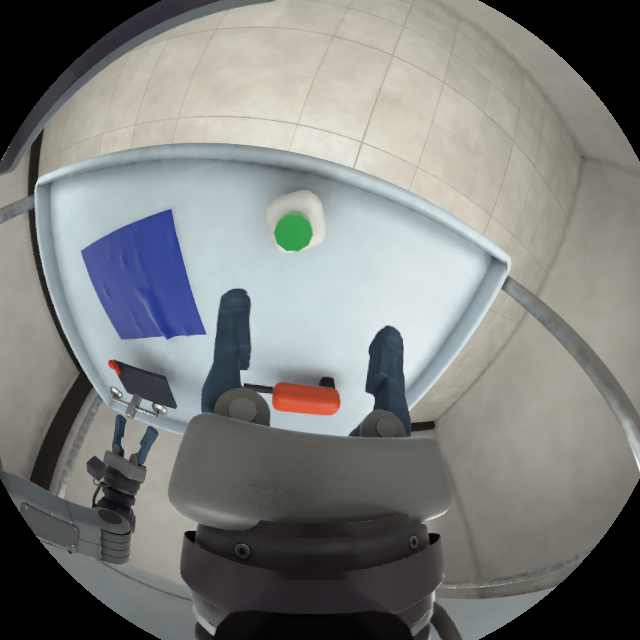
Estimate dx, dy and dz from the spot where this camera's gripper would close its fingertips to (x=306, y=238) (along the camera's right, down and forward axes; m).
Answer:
(-0.006, -0.059, 0.022)

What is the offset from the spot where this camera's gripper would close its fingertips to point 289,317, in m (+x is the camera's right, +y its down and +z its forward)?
(-0.049, -0.006, 0.244)

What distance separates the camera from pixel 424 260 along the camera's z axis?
32.0 centimetres

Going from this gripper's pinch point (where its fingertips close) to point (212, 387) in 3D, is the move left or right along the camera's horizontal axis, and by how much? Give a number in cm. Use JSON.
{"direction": "left", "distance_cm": 3.3}

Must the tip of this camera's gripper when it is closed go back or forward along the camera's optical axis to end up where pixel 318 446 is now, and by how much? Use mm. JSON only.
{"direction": "back", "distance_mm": 79}

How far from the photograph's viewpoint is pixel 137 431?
130.5 cm

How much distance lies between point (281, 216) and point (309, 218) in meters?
0.02

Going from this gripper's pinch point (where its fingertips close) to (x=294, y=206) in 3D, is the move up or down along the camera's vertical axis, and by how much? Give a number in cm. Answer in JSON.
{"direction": "up", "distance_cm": 9.5}

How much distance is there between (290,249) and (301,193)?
2.28 inches

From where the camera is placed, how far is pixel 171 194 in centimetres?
22.5

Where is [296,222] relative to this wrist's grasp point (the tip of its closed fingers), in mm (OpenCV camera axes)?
(-13, -69, 15)

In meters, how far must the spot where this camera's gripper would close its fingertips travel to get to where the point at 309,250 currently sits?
0.21

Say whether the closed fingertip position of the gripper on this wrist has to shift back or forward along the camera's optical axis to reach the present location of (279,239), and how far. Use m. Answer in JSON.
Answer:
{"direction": "forward", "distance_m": 0.021}

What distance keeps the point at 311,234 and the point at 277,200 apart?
0.178 feet

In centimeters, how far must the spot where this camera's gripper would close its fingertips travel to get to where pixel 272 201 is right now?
11.8

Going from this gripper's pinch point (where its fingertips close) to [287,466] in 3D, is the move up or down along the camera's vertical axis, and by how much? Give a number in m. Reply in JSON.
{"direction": "down", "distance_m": 0.029}

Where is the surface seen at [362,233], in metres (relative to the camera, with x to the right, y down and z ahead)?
(0.062, -0.126, 0.292)

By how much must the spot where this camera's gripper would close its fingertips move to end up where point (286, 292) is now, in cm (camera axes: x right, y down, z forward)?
(-5.0, -4.5, 21.6)

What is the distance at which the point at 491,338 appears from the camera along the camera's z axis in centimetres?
153.7

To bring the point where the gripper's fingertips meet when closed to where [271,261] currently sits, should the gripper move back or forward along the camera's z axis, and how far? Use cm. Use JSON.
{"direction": "forward", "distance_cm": 18.4}
